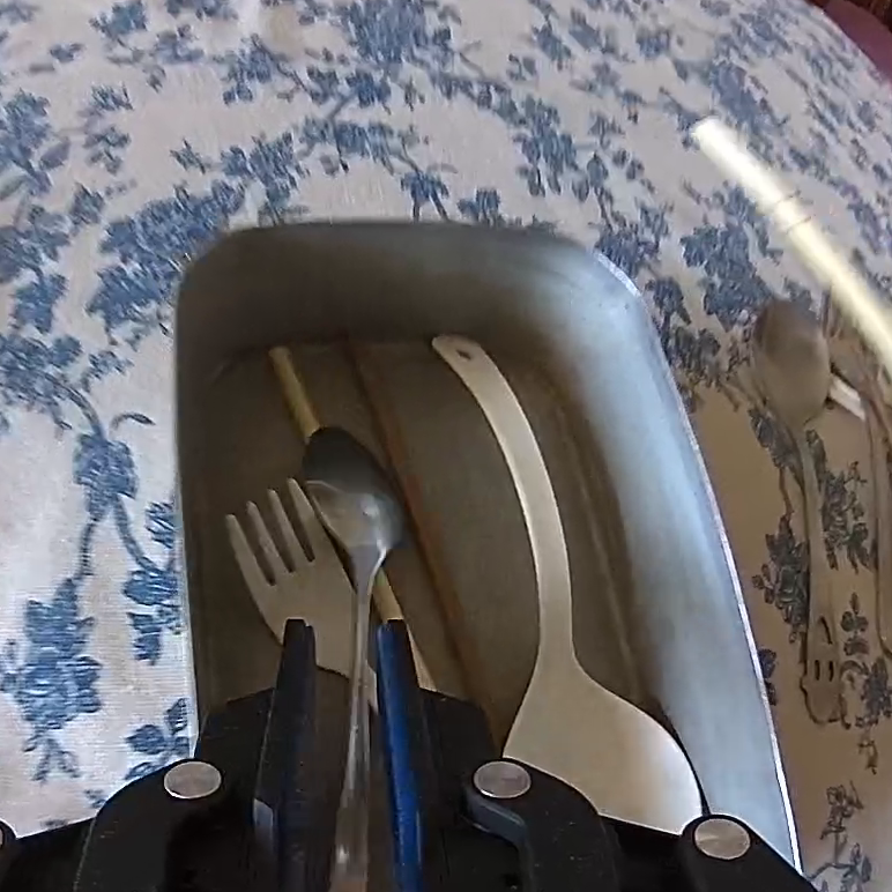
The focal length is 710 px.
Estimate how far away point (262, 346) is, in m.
0.208
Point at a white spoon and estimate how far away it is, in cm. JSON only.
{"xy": [577, 730], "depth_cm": 16.3}
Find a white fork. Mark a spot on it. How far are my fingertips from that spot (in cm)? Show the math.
Where the fingertips would meet: pixel (346, 651), depth ~ 13.1 cm
White fork: pixel (294, 579), depth ~ 17.9 cm
Ahead = object depth - fingertip depth = 17.9 - 13.1 = 4.8 cm
Right of the fingertips ~ -1.3 cm
Down from the fingertips ~ -0.6 cm
Distance = sqrt(ahead**2 + right**2 + down**2) = sqrt(4.8**2 + (-1.3)**2 + (-0.6)**2) = 5.0 cm
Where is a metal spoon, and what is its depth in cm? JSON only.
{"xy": [788, 344], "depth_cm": 24.2}
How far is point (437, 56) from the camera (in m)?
0.314
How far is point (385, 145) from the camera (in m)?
0.273
